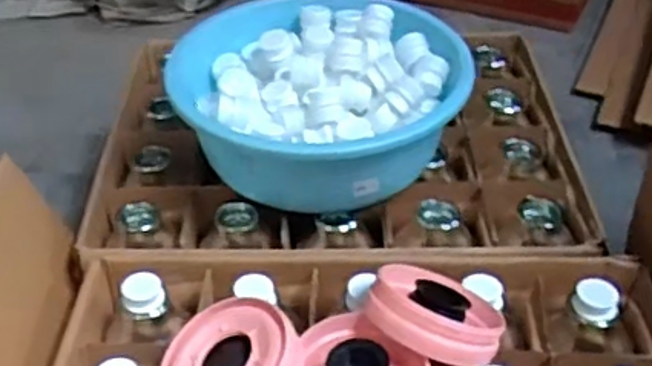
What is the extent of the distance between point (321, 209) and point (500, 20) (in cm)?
112.7

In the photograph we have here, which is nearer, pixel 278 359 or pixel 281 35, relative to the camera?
pixel 278 359

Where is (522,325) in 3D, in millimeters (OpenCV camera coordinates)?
(222, 161, 988)

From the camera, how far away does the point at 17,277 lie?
2.987 feet

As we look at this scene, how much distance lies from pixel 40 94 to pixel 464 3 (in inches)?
39.15

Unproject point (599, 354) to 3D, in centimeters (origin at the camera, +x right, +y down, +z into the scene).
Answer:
(29.0, 18.3, 93.2)

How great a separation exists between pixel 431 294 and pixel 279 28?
48.7 centimetres

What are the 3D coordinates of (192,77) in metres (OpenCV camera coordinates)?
(-0.173, -0.137, 1.118)

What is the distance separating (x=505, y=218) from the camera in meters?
1.07

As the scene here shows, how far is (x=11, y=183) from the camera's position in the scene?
0.97 m

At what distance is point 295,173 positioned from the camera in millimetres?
1015

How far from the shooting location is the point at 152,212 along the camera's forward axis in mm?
1059

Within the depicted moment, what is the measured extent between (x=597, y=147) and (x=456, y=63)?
0.60m

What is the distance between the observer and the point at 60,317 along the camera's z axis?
98.4cm

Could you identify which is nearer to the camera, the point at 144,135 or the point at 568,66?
the point at 144,135

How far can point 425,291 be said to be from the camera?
0.85 metres

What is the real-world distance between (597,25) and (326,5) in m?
0.97

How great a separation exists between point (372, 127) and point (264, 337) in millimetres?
354

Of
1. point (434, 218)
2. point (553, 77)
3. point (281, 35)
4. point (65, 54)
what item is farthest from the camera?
point (553, 77)

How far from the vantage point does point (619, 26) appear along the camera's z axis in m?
1.91

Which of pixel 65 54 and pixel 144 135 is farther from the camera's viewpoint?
pixel 65 54

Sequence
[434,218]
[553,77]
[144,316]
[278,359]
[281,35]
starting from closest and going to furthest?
[278,359]
[144,316]
[434,218]
[281,35]
[553,77]

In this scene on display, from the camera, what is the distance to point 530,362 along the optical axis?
0.88 meters
